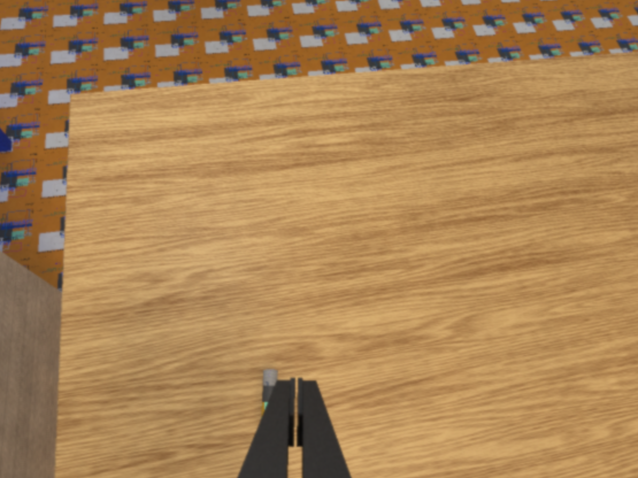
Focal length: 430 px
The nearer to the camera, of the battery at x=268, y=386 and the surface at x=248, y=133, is the battery at x=268, y=386.
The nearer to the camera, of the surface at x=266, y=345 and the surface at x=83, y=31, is the surface at x=266, y=345.
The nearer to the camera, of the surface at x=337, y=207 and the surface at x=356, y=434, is the surface at x=356, y=434.
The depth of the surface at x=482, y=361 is eighteen inches.
